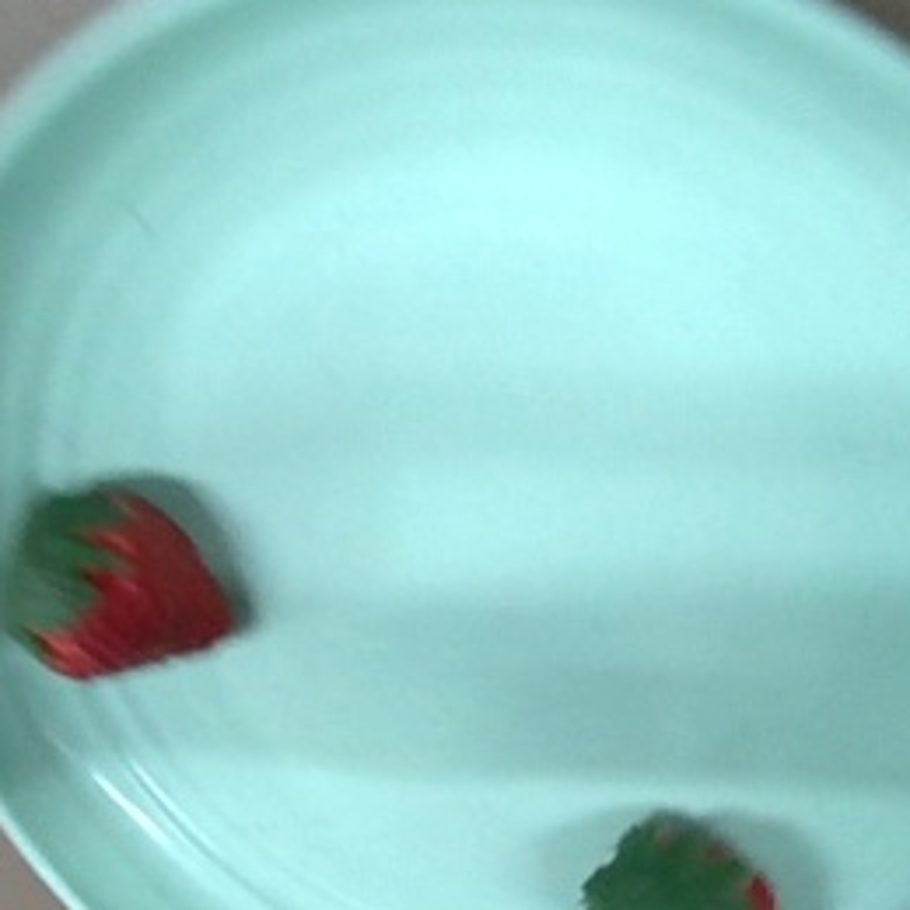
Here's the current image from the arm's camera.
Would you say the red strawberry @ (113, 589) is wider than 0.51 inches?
yes
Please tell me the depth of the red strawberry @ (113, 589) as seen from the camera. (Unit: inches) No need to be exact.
8 inches
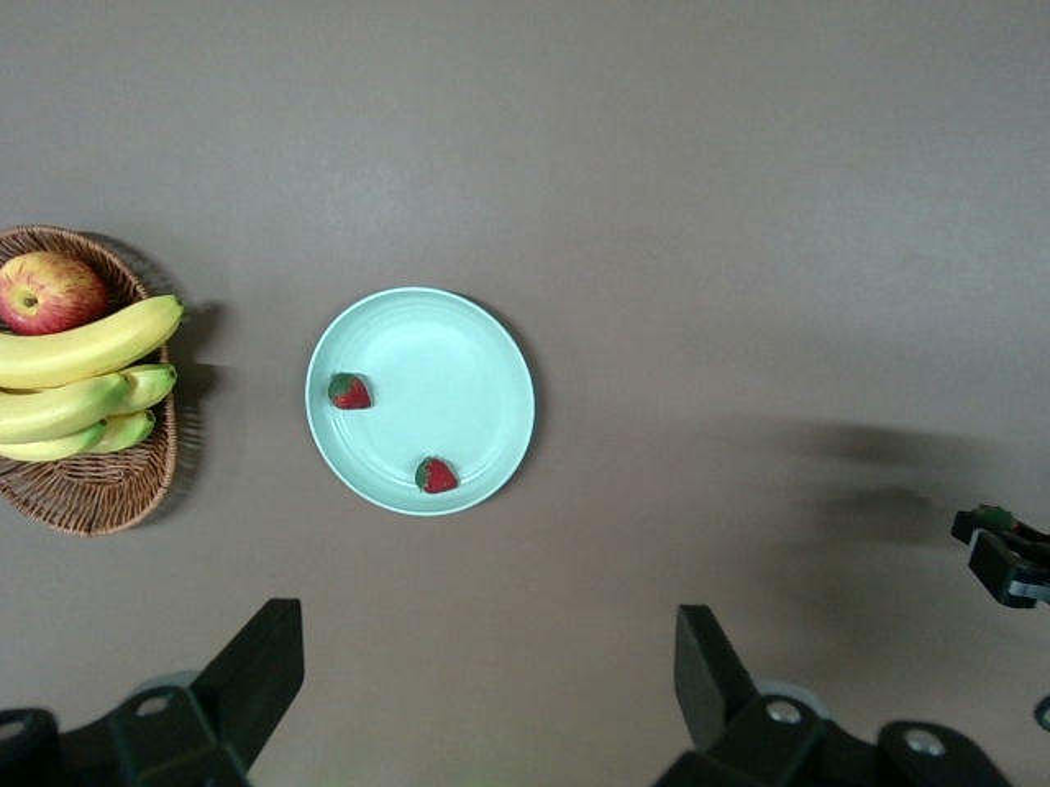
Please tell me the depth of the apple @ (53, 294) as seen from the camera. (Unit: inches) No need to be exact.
20 inches
